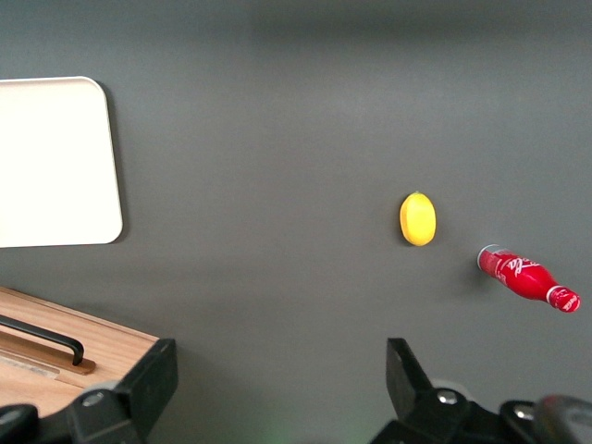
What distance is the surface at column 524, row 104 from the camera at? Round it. 55 centimetres, roughly.
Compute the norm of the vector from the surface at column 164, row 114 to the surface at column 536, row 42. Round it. Roughly 58 centimetres.
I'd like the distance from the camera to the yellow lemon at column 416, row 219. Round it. Approximately 54 centimetres.
